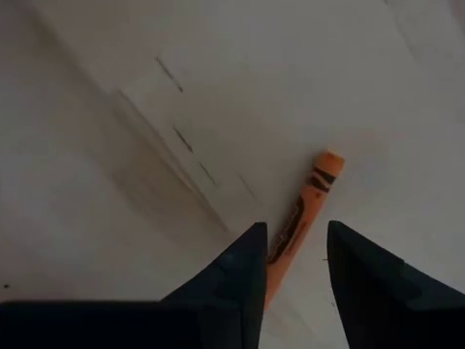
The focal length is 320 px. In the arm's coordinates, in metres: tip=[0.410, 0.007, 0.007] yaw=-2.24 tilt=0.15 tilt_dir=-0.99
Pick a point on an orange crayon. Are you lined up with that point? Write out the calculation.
Orange crayon: at (306, 198)
Where the gripper would land: (296, 220)
Gap right in the picture ≈ 0.004 m
Gap up in the picture ≈ 0.008 m
Picture right, in the arm's axes = (cos(yaw), sin(yaw)) = (cos(-2.24), sin(-2.24)) = (-0.620, -0.784)
Picture up, in the arm's axes = (-sin(yaw), cos(yaw)) = (0.784, -0.620)
Move = gap right × picture right + gap up × picture up = 0.004 × (-0.620, -0.784) + 0.008 × (0.784, -0.620) = (0.004, -0.008) m
New position = tip + move = (0.410, 0.007) + (0.004, -0.008) = (0.414, -0.001) m
Length of the move = √(0.004² + (-0.008)²) = 0.009 m
Lined up (within 0.02 m)? 0.009 < 0.02, so yes
